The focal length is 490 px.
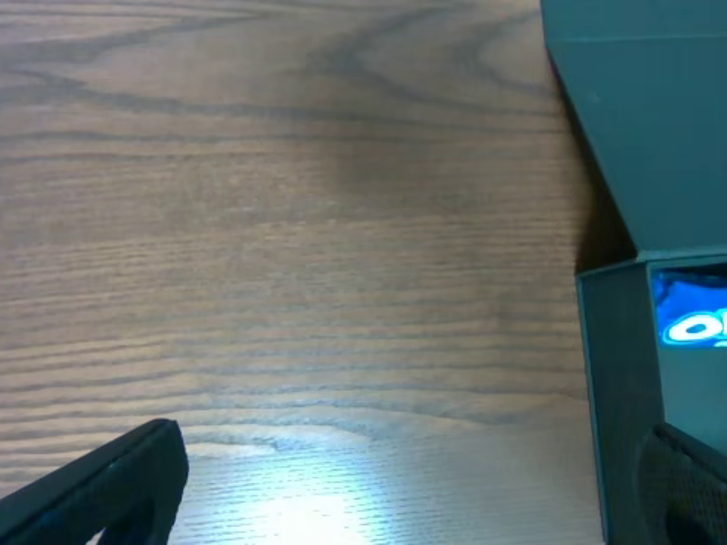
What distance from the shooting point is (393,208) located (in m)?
0.329

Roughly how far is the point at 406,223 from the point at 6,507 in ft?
0.918

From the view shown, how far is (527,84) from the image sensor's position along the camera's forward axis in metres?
0.337

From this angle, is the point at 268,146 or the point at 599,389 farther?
the point at 268,146

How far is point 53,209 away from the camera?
1.076ft

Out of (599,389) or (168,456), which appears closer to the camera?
(168,456)

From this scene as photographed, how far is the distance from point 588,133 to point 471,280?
4.63 inches

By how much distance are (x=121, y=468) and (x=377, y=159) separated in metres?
0.277

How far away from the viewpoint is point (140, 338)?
1.051ft

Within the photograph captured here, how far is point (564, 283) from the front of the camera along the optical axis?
32.4 centimetres

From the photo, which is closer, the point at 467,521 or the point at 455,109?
the point at 467,521

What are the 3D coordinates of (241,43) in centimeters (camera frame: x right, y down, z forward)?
(-8.1, -15.5, 33.9)

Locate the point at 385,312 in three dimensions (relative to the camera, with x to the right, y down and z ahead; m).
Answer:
(0.015, 0.026, 0.322)

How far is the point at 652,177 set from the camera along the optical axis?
274mm

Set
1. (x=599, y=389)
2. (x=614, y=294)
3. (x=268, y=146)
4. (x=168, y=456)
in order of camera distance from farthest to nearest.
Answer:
(x=268, y=146) → (x=599, y=389) → (x=614, y=294) → (x=168, y=456)

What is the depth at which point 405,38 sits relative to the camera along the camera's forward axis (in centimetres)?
34.0

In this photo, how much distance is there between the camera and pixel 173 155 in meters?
0.332

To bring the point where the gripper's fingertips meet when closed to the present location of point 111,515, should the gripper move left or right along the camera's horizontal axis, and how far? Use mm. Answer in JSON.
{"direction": "left", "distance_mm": 46}

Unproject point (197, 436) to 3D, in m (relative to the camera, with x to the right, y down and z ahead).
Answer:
(-0.102, 0.102, 0.315)

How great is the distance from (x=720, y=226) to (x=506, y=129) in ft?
0.480

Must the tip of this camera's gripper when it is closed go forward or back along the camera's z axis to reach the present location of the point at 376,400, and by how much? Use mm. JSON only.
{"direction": "forward", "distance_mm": 222}

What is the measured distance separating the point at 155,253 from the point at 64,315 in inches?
2.61

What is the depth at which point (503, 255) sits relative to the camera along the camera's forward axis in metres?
0.326

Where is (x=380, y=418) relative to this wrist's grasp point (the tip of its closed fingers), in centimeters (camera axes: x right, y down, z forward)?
(0.4, 6.0, 22.1)

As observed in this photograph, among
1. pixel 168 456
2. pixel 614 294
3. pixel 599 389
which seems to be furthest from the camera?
pixel 599 389

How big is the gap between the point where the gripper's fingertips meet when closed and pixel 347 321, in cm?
22.7

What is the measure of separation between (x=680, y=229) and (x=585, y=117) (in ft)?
0.311
